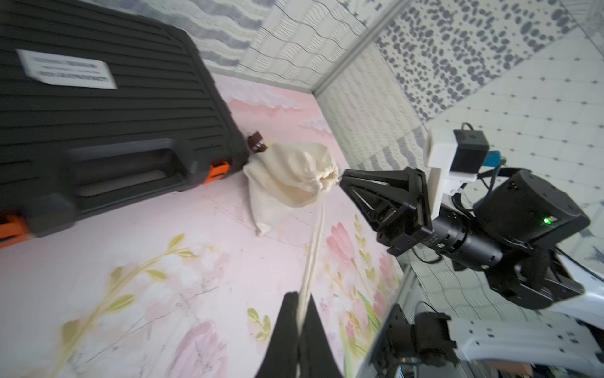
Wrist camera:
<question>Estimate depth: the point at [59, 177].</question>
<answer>20.5 centimetres</answer>
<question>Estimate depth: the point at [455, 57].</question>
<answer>61.1 centimetres</answer>
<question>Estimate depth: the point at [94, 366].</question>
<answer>22.2 centimetres</answer>
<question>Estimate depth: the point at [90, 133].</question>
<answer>23.5 centimetres</answer>
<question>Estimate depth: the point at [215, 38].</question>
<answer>48.3 centimetres</answer>
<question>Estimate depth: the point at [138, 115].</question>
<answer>27.9 centimetres</answer>
